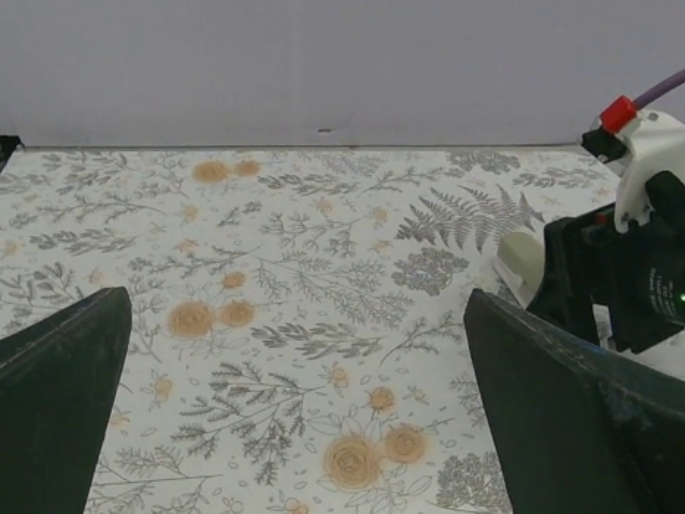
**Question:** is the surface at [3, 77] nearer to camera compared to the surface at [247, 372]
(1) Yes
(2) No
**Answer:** 2

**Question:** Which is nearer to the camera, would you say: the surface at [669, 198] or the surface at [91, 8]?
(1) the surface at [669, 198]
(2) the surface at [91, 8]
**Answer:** 1

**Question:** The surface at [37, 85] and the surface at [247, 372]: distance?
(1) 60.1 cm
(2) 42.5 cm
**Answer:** 2

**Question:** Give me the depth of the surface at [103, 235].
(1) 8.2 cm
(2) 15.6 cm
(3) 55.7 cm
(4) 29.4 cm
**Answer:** 3

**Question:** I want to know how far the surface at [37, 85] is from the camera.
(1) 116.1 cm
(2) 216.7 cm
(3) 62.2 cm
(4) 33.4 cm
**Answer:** 3

